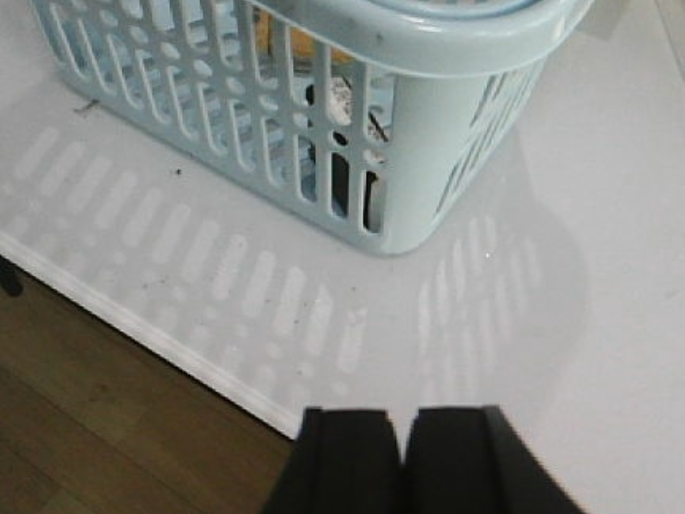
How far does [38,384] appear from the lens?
3.964ft

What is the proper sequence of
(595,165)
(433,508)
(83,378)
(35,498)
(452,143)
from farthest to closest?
(83,378)
(35,498)
(595,165)
(452,143)
(433,508)

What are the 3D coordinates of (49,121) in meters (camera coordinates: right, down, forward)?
(-0.172, -0.080, 0.475)

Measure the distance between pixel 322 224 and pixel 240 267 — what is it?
0.050m

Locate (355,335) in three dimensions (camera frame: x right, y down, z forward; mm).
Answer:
(7, 41, 406)

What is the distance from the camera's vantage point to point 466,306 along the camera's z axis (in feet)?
1.377

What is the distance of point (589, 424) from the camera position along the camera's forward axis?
385 millimetres

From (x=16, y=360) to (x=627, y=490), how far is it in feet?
3.507

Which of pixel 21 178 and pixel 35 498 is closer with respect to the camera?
pixel 21 178

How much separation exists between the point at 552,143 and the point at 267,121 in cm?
19.9

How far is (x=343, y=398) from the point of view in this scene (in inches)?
15.24

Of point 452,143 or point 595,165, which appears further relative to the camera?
point 595,165

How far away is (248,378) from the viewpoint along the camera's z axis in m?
0.389

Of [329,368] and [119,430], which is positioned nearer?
[329,368]

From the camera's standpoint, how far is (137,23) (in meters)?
0.378

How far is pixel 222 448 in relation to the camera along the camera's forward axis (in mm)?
1164

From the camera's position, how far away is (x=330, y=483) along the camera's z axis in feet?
0.305

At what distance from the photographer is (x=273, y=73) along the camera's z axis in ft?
1.194

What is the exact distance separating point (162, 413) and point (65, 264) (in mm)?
811

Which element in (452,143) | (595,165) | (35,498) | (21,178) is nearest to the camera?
(452,143)

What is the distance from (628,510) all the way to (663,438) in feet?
0.143

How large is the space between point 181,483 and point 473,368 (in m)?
0.834

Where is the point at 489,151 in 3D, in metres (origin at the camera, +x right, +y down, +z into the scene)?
(0.086, -0.062, 0.455)
